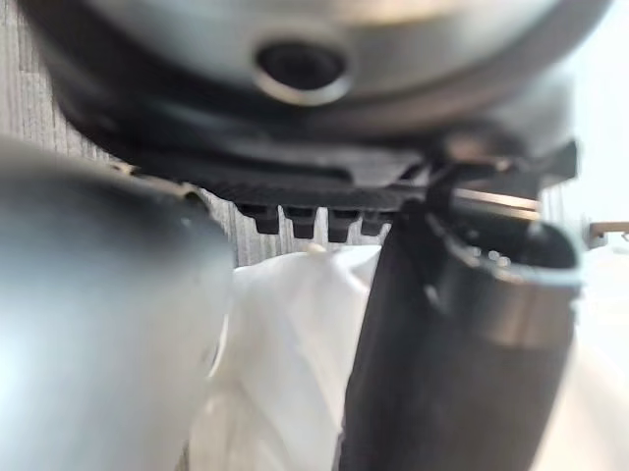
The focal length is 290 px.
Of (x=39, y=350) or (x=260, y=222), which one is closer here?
(x=39, y=350)

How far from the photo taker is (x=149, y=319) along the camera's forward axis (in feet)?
0.222

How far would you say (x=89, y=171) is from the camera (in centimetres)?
6.6

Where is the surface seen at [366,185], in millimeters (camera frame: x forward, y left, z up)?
(66, -9, 15)

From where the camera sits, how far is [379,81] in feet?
0.157

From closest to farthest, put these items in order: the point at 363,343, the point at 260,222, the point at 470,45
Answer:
1. the point at 470,45
2. the point at 363,343
3. the point at 260,222

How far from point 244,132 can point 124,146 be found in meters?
0.027

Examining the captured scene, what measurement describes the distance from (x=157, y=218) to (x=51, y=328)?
33mm

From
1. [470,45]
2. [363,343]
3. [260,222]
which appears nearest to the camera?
[470,45]

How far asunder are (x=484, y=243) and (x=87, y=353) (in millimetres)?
80

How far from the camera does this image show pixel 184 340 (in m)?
0.071

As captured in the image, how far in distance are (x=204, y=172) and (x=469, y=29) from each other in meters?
0.055

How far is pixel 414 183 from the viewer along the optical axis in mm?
64

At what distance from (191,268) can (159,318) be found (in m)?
0.015

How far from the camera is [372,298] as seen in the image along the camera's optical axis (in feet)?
0.207

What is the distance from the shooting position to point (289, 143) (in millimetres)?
57

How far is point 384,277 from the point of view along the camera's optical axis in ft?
0.199

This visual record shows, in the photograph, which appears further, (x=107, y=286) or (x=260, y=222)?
(x=260, y=222)

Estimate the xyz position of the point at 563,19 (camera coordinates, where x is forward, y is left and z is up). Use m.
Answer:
(0.041, -0.034, 0.033)

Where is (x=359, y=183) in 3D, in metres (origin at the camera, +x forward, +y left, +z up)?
(0.065, -0.007, 0.015)

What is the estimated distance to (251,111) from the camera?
0.172ft

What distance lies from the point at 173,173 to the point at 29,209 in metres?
0.026

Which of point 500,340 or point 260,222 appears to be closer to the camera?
point 500,340
